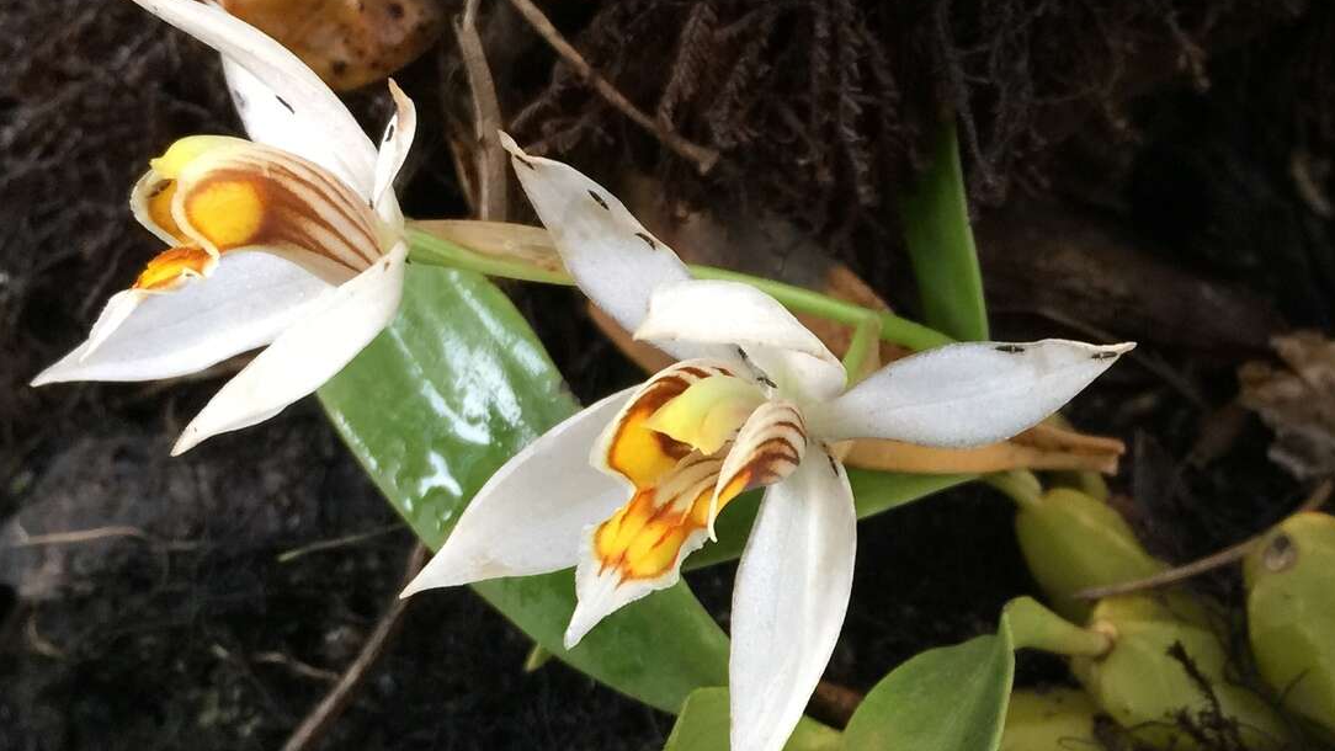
**Checking: how far is the orchid petal seen at (787, 612) from my camera right now? Answer in m.**
about 0.190 m

**How far off is the green flower stem seen at (777, 288) from whoever took this picture? Answer in m.**
about 0.205 m

